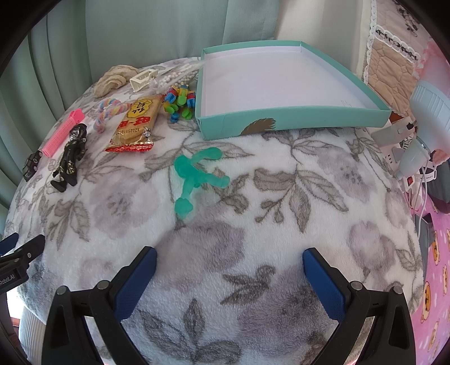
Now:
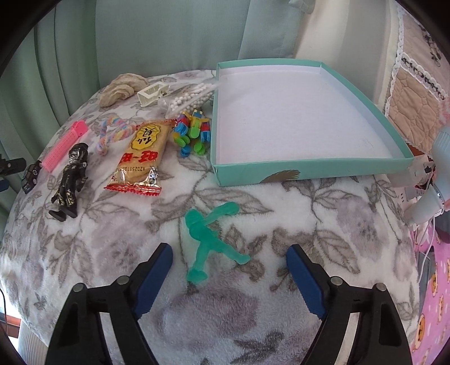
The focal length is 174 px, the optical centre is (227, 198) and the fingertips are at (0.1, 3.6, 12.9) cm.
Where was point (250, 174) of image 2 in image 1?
[230, 124]
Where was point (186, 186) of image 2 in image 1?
[175, 142]
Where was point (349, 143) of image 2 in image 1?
[327, 103]
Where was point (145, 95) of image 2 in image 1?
[137, 80]
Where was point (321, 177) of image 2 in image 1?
[298, 127]
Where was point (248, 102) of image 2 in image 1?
[231, 77]
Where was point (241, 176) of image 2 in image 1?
[222, 126]
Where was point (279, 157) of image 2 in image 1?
[255, 107]
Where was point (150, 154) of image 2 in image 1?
[143, 118]
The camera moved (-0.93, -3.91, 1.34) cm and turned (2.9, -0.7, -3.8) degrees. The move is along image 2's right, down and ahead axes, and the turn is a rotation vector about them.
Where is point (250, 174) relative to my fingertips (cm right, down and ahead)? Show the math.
Match in image 1: (230, 124)
Lens distortion: too large to triangulate
Estimated depth ≈ 13.5 cm
Right of the camera = (x - centre x) * depth / focal length = (250 - 227) * 13.5 / 174 = 1.8 cm
Down from the camera = (y - centre y) * depth / focal length = (174 - 198) * 13.5 / 174 = -1.9 cm
From the fingertips = (right, down, depth) - fingertips = (1.8, -1.9, 13.5) - (0.1, 3.6, 12.9) = (1.7, -5.5, 0.6) cm
Would the fingertips close on that exact spot? no
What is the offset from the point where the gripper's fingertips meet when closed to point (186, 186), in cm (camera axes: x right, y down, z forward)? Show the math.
Match in image 1: (175, 142)
Lens distortion: too large to triangulate
Estimated depth ≈ 14.8 cm
Right of the camera ≈ -3.7 cm
Down from the camera ≈ -1.0 cm
From the fingertips = (right, down, depth) - fingertips = (-3.7, -1.0, 14.8) - (0.1, 3.6, 12.9) = (-3.8, -4.6, 1.9) cm
Would the fingertips close on that exact spot? no
